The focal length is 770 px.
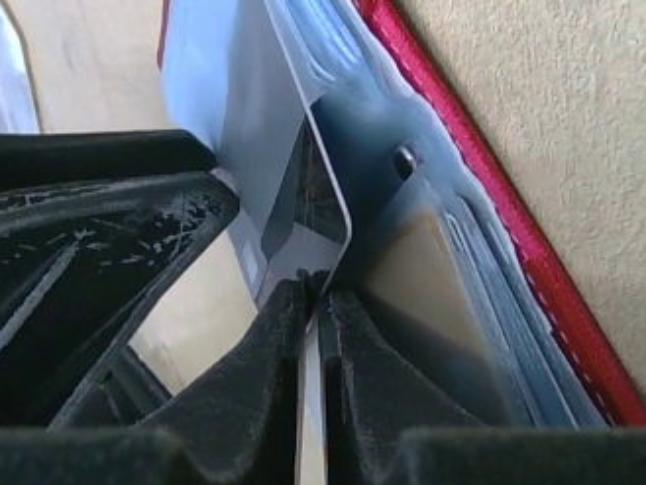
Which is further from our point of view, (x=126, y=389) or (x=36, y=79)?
(x=126, y=389)

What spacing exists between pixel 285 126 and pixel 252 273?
50 mm

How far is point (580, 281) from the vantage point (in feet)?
0.34

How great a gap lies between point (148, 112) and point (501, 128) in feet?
0.57

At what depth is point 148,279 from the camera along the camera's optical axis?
17.2cm

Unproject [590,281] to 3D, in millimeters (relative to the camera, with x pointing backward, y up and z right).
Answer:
(-102, -5, 35)

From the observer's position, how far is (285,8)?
0.13 metres

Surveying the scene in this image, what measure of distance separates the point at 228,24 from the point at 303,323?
6.3 centimetres

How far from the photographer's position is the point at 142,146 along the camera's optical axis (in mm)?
184

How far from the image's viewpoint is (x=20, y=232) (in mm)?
154

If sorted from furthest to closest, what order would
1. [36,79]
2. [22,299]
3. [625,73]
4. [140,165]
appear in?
1. [36,79]
2. [140,165]
3. [22,299]
4. [625,73]

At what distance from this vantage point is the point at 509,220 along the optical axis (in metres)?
0.11

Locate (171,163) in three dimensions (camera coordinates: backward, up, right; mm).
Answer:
(-186, 19, -37)

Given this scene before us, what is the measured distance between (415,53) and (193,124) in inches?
3.65

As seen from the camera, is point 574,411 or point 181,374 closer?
point 574,411

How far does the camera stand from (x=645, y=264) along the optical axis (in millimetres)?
93

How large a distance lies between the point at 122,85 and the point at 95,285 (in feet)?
0.41

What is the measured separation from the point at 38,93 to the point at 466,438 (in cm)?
44.2

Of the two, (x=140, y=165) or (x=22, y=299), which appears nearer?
(x=22, y=299)

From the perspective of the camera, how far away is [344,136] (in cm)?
12.8

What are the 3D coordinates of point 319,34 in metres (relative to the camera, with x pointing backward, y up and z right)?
(-0.125, 0.034, -0.001)

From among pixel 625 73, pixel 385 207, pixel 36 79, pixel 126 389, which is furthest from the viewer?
pixel 126 389

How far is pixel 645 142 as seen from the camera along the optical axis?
0.282 ft
